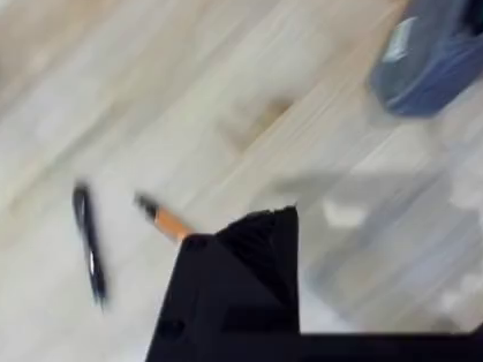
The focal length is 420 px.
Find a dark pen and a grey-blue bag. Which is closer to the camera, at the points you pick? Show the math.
Dark pen: at (80, 198), depth ~ 44.5 cm
Grey-blue bag: at (442, 50), depth ~ 33.5 cm
Compare the depths: 33.5 < 44.5
Answer: grey-blue bag
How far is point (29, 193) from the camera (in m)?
0.459
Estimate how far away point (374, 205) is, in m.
0.421
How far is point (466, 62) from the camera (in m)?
0.348
